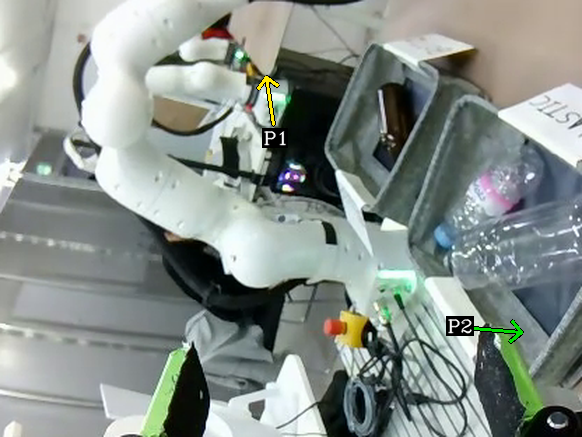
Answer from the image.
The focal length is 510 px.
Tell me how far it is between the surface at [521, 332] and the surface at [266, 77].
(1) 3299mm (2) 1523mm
2
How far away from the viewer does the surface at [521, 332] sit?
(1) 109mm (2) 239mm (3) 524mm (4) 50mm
3
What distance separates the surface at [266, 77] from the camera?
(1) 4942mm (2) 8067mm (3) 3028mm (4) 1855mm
4
